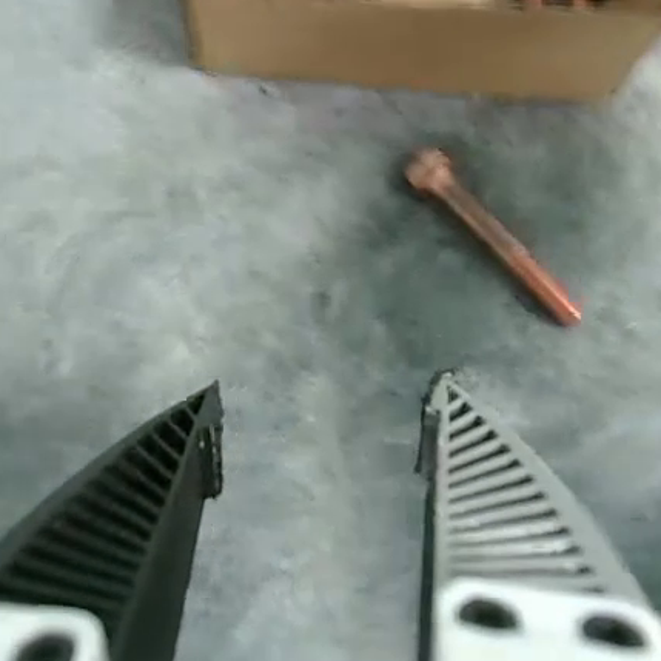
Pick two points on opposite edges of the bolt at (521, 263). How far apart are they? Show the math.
Physical size ≈ 7.7 cm
Edge pixels: (414, 156), (580, 321)
Size in pixels = √((580 - 414)² + (321 - 156)²) = 234 px
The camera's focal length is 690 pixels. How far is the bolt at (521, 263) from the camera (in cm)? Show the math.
Depth = focal length × physical size / size in pixels = 690 × 7.7 / 234 = 22.7 cm
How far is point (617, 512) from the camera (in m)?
0.21
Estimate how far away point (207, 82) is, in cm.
25.7
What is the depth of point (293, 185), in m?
0.24
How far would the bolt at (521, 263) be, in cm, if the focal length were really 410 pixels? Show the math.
Depth = focal length × physical size / size in pixels = 410 × 7.7 / 234 = 13.5 cm
